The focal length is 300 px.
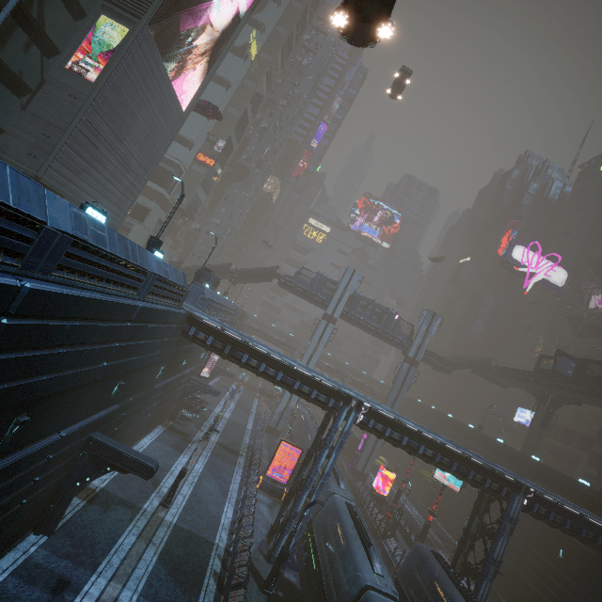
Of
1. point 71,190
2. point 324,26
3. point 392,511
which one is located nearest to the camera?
point 71,190

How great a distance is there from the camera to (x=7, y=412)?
28.7 feet

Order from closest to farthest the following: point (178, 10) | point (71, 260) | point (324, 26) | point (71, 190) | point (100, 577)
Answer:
point (71, 260) → point (100, 577) → point (71, 190) → point (178, 10) → point (324, 26)

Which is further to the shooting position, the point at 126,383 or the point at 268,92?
the point at 268,92

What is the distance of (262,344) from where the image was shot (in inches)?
918

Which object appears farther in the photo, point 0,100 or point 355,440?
point 355,440

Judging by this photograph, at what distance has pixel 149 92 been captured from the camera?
22.8m

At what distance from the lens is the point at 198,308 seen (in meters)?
25.5

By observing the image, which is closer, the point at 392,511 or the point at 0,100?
the point at 0,100

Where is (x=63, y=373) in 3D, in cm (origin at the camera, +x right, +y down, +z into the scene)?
(-797, 245, 1010)

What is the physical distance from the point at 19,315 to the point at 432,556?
93.0 feet

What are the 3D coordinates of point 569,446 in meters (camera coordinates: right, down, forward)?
(41.40, 22.41, 46.41)

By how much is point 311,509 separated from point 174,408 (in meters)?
18.6

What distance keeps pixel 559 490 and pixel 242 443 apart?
3429cm

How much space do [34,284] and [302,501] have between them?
65.2 feet

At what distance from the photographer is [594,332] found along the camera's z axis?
52.3 metres

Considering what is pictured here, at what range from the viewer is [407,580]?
845 inches

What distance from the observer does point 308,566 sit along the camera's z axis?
19750 millimetres

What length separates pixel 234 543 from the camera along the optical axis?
19562 mm

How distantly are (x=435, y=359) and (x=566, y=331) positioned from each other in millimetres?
30505

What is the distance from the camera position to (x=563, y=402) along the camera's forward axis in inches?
1531

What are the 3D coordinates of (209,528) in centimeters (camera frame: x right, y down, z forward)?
(-608, 1506, 1995)

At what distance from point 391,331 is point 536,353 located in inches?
1432
